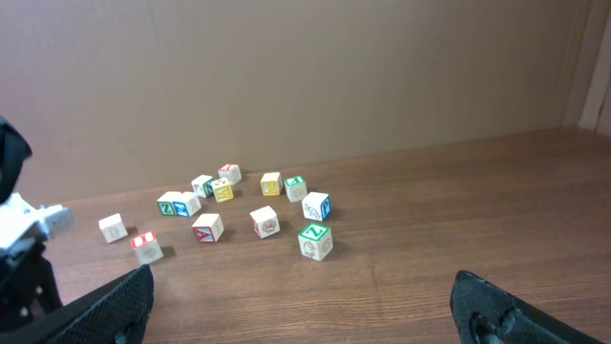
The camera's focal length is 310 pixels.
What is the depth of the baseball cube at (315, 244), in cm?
38.8
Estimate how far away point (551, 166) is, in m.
0.485
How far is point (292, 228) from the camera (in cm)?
44.4
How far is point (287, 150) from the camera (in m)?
0.627
